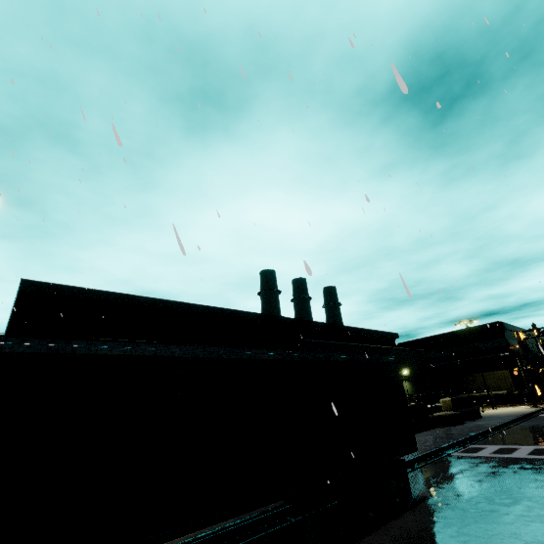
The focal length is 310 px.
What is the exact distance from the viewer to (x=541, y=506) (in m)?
7.18

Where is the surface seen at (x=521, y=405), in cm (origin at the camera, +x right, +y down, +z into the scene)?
(2740, 1492, 3284)

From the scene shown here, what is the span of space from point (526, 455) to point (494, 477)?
13.7ft

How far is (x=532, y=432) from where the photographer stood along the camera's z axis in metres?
17.5

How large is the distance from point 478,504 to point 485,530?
1.80 metres

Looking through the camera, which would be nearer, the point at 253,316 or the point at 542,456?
the point at 542,456

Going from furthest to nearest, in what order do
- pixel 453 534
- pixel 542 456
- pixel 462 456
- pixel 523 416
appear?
1. pixel 523 416
2. pixel 462 456
3. pixel 542 456
4. pixel 453 534

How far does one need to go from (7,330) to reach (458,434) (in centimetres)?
3234

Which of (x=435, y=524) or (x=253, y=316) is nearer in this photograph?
(x=435, y=524)

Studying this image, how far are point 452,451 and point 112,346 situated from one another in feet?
53.7

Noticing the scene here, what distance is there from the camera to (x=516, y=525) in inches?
249

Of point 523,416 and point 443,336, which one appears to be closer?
point 523,416

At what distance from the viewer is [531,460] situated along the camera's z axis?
37.6 ft

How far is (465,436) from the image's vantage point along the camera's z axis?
1678 cm

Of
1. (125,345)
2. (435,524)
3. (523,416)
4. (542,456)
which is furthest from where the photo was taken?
(523,416)

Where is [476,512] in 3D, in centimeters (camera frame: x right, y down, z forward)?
(501, 595, 728)

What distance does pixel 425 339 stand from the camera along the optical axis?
50682 millimetres

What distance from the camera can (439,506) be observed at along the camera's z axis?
7922 mm

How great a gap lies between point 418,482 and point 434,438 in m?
8.82

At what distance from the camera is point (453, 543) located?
19.4 feet

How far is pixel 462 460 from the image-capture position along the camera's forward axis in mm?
12705

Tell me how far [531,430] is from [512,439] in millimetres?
3692

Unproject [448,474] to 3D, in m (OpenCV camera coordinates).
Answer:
(6.43, 7.43, 10.88)
